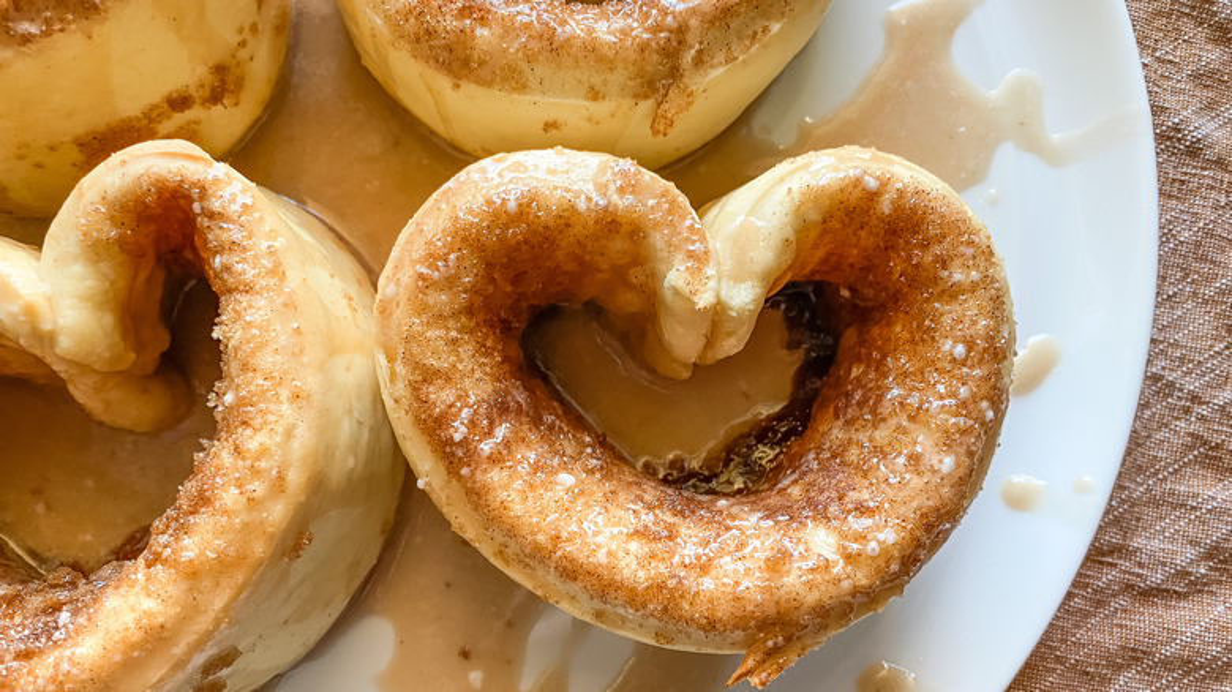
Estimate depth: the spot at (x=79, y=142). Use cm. I'd estimate 23 cm.
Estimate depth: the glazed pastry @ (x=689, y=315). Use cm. I'd estimate 22 cm.
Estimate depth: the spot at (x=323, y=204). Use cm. I'd estimate 25 cm.
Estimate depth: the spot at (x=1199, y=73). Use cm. I'd estimate 29 cm.
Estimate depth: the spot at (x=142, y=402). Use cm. I'd estimate 23 cm.
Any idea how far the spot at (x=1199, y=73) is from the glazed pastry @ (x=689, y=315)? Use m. They're about 0.14 m apart.
